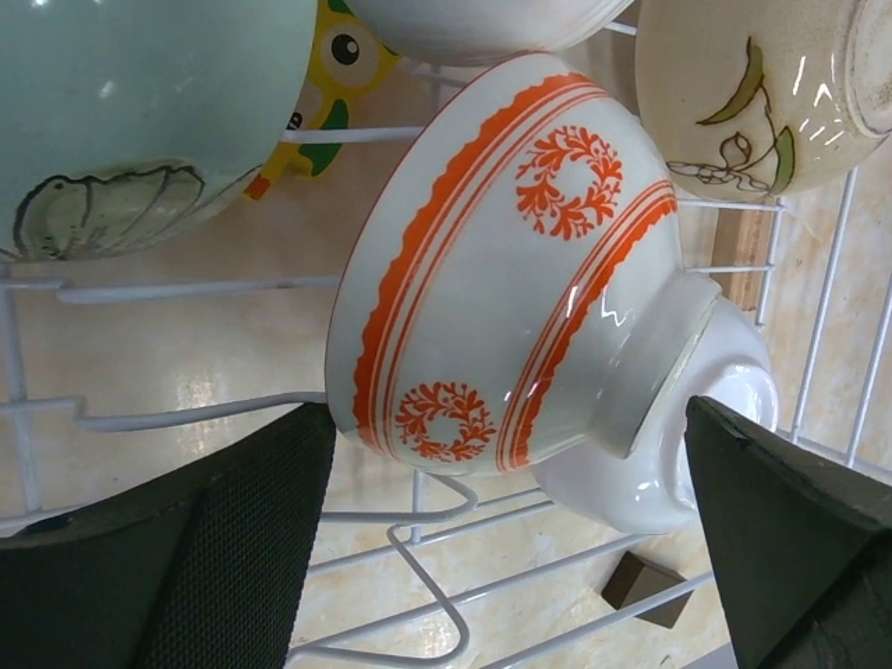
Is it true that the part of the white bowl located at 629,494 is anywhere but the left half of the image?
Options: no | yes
yes
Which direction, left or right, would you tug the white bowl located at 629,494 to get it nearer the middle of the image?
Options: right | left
left
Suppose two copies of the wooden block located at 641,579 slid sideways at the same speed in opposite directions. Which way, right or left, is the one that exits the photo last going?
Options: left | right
left
